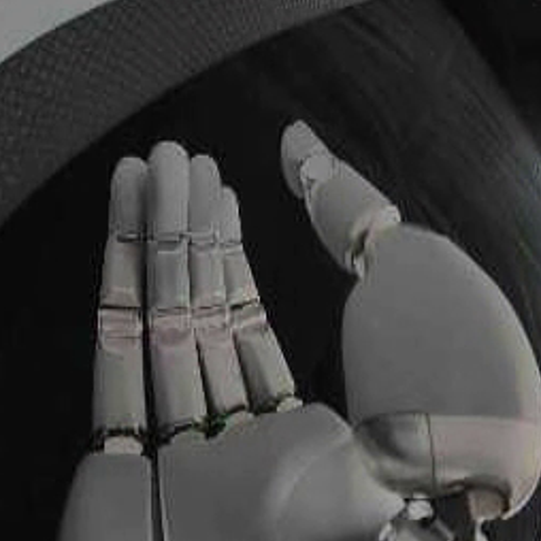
- What distance separates pixel (186,37) from the camera?
- 227 mm.
- Depth to pixel (126,45), please.
- 179 mm.
- From where the camera is, is pixel (171,77) the more distant one compared to pixel (294,5)? Yes or no?
- No.
- i need the depth for pixel (148,84)
- 232 mm.
- Which one is more distant from the lens: pixel (116,22) or pixel (182,58)?
- Pixel (182,58).
- What's the spatial distance between pixel (294,5) and pixel (171,77)?
- 216 mm.
